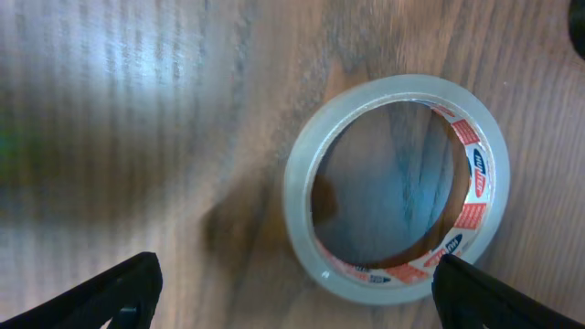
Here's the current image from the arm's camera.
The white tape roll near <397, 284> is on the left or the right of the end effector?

Right for the white tape roll near <397, 284>.

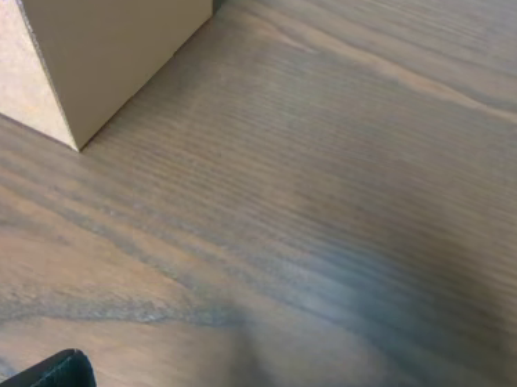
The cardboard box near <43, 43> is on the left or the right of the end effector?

Left for the cardboard box near <43, 43>.

